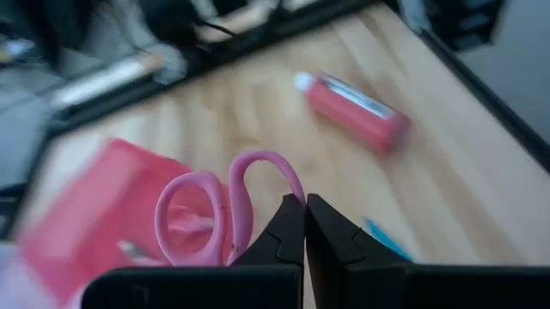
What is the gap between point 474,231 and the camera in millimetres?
260

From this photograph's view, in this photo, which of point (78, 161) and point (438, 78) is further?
point (78, 161)

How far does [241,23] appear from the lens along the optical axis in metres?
0.598

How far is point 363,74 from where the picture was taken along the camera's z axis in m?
0.417

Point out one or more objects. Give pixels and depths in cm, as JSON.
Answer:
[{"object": "pink-handled scissors", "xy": [206, 215], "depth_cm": 36.1}]

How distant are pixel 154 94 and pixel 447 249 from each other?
0.546 meters

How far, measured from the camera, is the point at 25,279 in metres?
0.306

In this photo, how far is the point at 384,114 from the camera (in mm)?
306

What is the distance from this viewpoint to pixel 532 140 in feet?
0.945

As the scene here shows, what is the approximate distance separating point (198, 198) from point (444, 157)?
306 millimetres

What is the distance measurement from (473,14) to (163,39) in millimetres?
571

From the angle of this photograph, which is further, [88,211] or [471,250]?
[88,211]

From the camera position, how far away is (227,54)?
53.1 cm

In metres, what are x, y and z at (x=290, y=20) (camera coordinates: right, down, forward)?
(0.025, -0.260, 0.526)

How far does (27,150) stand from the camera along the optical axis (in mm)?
574

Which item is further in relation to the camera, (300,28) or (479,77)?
(300,28)

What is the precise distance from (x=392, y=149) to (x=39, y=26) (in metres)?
0.341

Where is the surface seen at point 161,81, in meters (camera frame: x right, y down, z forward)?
(-0.230, -0.152, 0.552)
